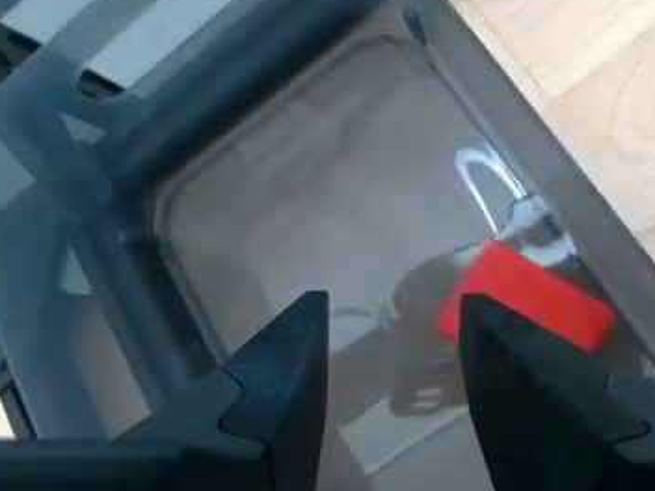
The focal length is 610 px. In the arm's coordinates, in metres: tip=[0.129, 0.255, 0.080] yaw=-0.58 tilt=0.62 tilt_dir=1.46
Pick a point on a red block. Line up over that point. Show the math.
Red block: pixel (507, 276)
Where the gripper would land: (458, 335)
Gap right in the picture ~ 0.018 m
Gap up in the picture ~ 0.015 m
Picture right, in the arm's axes = (cos(yaw), sin(yaw)) = (cos(-0.58), sin(-0.58)) = (0.836, -0.548)
Picture up, in the arm's axes = (-sin(yaw), cos(yaw)) = (0.548, 0.836)
Move = gap right * picture right + gap up * picture up = 0.018 * (0.836, -0.548) + 0.015 * (0.548, 0.836) = (0.023, 0.003) m
Goal = tip + move = (0.129, 0.255) + (0.023, 0.003) = (0.152, 0.258) m
Distance to move = sqrt(0.023**2 + 0.003**2) = 0.023 m
Already lined up (within 0.02 m)? 0.023 >= 0.02, so no
